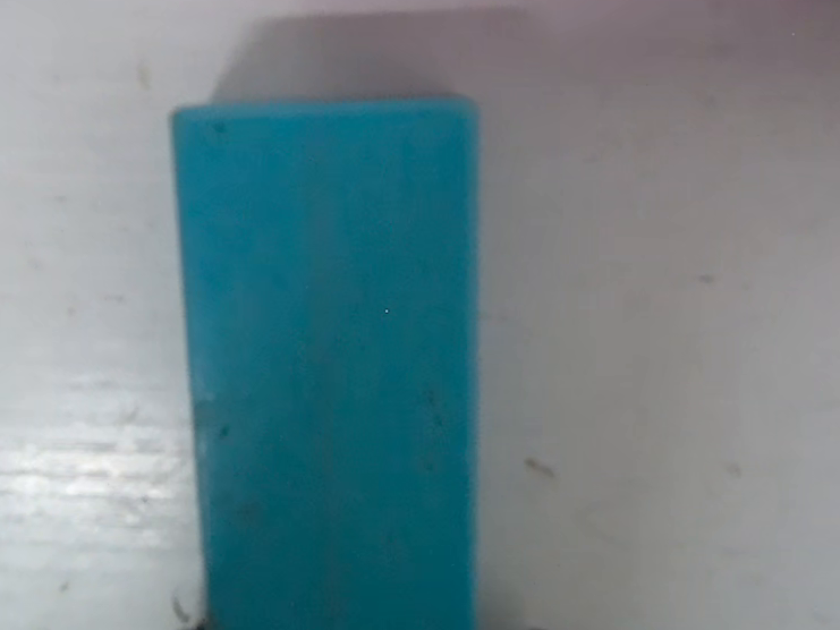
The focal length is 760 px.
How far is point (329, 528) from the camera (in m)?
0.079
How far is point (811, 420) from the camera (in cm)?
8.9
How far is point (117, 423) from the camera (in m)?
0.092
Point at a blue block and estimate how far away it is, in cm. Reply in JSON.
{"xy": [315, 403], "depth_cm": 7.7}
